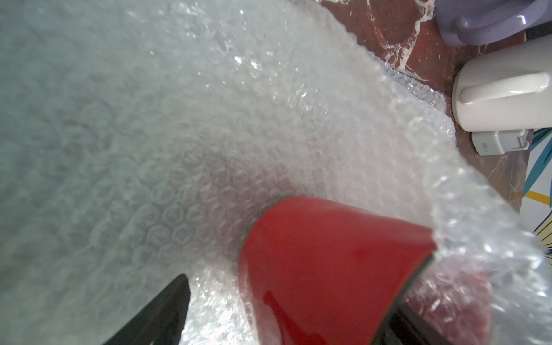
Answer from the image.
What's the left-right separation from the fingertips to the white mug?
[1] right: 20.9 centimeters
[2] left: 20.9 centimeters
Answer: [1]
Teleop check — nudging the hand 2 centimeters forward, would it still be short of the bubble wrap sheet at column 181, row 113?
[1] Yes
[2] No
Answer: [1]
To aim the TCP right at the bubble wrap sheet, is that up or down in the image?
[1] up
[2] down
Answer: [1]
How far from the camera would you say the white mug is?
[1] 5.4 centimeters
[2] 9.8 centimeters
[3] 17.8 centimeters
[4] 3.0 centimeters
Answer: [3]
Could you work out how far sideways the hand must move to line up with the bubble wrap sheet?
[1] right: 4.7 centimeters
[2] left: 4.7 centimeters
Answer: [2]
